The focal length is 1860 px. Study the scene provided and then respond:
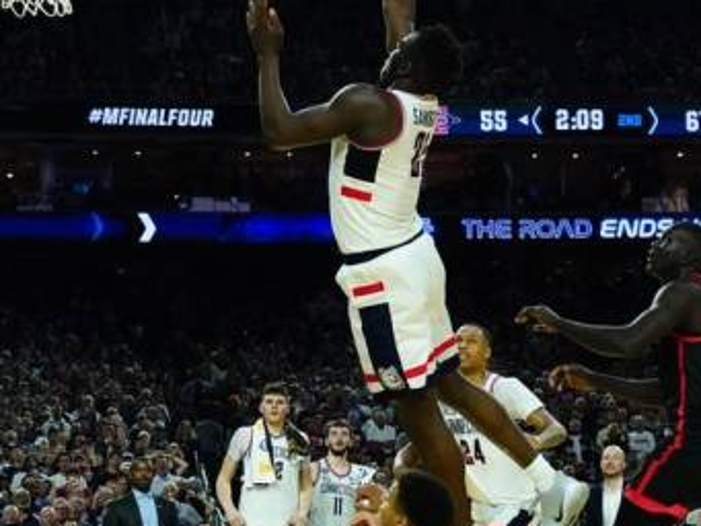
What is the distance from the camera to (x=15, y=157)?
4054 cm

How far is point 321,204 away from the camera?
119 ft

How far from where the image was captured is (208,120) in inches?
1398

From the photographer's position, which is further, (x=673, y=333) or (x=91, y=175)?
(x=91, y=175)

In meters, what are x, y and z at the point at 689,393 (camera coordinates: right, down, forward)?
(1.69, 0.65, 9.17)

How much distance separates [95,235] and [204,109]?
3.12 meters

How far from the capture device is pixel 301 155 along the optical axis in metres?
39.7

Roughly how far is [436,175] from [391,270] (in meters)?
31.8

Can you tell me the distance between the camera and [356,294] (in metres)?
9.07

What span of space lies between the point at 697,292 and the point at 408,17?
2090 mm

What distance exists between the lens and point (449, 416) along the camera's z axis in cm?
1236

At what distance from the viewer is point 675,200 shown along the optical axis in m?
36.5

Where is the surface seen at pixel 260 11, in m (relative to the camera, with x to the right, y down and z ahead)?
(-0.42, -1.17, 8.73)

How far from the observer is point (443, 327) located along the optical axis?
9228mm

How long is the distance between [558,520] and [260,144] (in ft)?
90.6

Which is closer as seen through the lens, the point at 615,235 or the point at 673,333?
the point at 673,333

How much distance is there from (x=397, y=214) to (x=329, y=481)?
6016mm

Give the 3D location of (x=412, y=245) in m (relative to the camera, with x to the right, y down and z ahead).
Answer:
(0.30, -0.09, 9.17)

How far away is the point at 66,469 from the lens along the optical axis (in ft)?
73.3

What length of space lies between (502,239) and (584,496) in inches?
956
